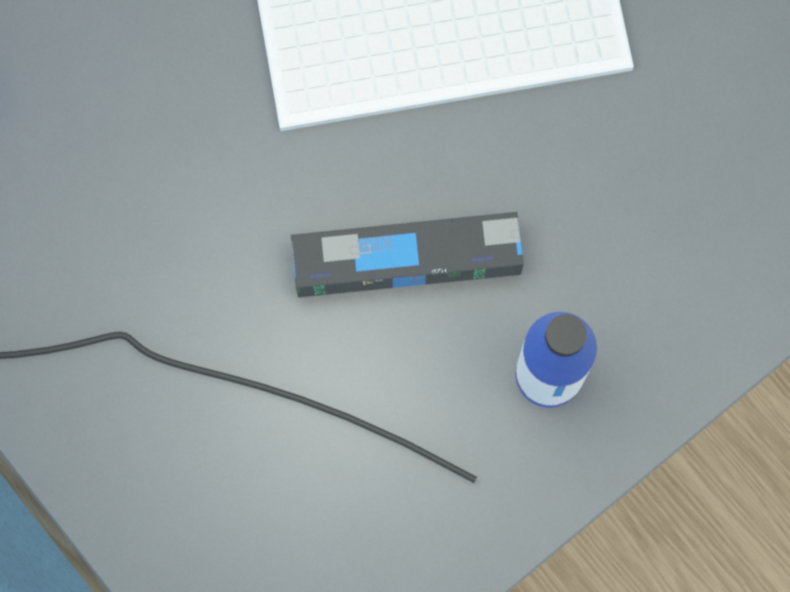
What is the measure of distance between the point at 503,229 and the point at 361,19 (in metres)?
0.223

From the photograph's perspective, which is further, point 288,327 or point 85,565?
point 85,565

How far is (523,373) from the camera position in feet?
5.197

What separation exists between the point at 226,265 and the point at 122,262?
87 millimetres

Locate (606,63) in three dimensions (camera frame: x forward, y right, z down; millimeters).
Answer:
(1696, 178, -195)

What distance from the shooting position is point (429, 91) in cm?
169.2

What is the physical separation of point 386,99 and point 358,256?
0.474 feet

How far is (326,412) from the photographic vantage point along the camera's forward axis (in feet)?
5.399

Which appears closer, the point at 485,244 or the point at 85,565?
the point at 485,244

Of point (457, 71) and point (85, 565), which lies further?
point (85, 565)

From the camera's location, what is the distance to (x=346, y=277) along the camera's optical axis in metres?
1.633

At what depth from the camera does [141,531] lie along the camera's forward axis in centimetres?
163.0

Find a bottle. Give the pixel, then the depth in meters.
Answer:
[555,359], 1.505 meters

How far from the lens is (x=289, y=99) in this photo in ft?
5.537

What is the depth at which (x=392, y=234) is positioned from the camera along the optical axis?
1.641 m

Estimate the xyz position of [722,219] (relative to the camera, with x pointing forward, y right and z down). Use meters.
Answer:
(1.683, 0.273, -0.063)

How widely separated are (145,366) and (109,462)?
0.275 ft

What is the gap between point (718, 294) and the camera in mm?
1669
